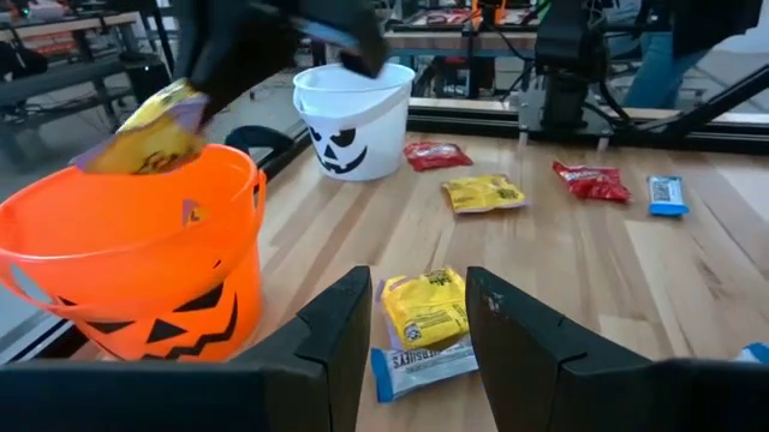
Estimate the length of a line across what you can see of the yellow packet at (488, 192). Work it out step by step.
Real size ≈ 8.1 cm
Opposite edges: (450, 197), (519, 189)
Size in pixels = √((519 - 450)² + (197 - 189)²) = 69 px
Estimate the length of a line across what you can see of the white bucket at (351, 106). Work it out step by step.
Real size ≈ 11.6 cm
Opposite edges: (306, 122), (405, 122)
Size in pixels = 405 - 306 = 99 px
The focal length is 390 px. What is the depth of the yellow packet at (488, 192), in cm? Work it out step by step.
Depth = focal length · real size / size in pixels = 390 · 8.1 / 69 = 45.8 cm
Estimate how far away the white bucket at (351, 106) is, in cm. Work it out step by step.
Depth = focal length · real size / size in pixels = 390 · 11.6 / 99 = 45.7 cm
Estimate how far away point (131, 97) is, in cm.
341.5
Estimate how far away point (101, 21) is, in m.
2.958
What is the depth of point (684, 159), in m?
0.504
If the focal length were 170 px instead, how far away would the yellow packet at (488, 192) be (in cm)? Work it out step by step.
Depth = focal length · real size / size in pixels = 170 · 8.1 / 69 = 20.0 cm
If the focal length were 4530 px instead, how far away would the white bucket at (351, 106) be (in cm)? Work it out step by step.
Depth = focal length · real size / size in pixels = 4530 · 11.6 / 99 = 530.8 cm
